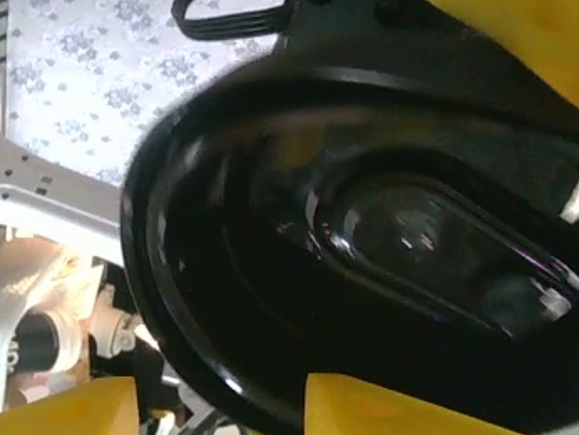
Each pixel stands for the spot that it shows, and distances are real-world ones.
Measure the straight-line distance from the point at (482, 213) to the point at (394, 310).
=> 2.2 centimetres
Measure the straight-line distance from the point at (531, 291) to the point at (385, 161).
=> 3.1 centimetres
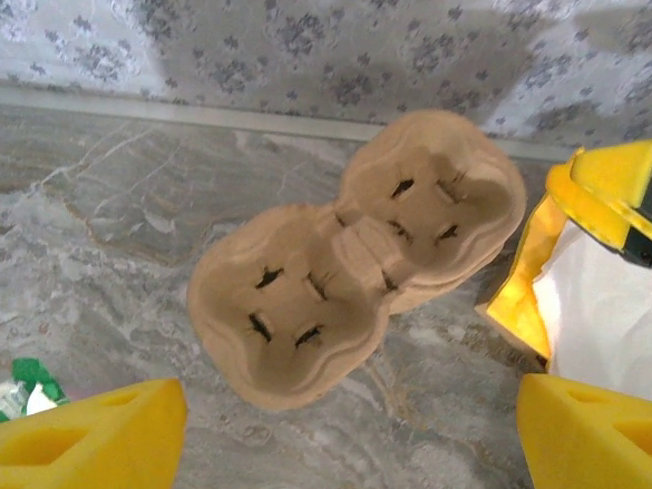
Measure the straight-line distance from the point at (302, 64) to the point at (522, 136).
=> 27.8 centimetres
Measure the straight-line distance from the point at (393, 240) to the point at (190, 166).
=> 23.4 centimetres
